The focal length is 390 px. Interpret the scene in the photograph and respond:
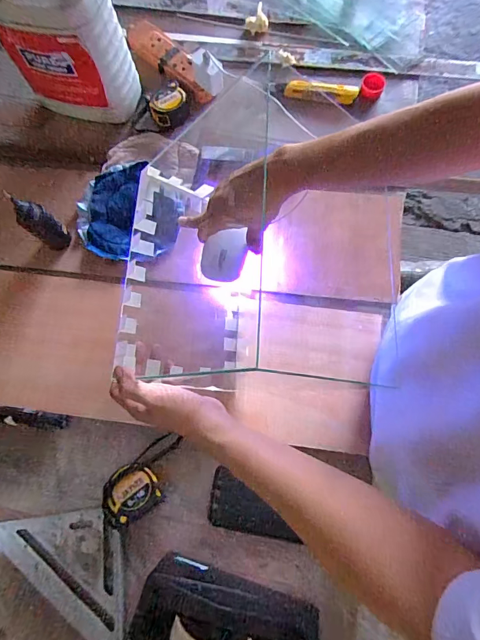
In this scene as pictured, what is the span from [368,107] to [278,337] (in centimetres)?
44.4

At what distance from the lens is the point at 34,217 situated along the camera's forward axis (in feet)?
1.838

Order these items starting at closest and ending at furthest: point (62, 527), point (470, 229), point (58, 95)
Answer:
point (62, 527) < point (58, 95) < point (470, 229)

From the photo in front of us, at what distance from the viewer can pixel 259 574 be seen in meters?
0.520

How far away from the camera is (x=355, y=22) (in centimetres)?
68.2

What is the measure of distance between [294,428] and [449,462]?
0.253 m

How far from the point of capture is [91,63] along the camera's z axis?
558 mm

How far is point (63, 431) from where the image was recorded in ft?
1.891

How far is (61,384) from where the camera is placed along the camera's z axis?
580 millimetres

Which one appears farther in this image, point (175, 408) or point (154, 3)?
point (154, 3)

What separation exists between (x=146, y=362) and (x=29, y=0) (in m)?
0.494

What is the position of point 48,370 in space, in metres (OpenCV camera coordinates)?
(-0.274, 0.070, 0.580)

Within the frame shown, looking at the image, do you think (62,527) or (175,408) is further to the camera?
(62,527)

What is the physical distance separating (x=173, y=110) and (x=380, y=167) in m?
0.411

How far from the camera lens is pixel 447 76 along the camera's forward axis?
26.02 inches

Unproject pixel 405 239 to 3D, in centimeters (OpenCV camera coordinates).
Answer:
(61.8, -30.3, 141.8)

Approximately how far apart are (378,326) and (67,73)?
0.606 metres

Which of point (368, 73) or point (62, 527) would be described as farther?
point (368, 73)

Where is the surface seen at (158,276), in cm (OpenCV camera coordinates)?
(-12.8, -7.0, 62.1)

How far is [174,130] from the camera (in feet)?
2.182

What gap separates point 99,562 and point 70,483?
0.106 meters

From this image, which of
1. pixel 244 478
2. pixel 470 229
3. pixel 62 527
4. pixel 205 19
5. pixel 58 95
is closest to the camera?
pixel 244 478

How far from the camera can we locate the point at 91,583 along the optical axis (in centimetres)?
52.8
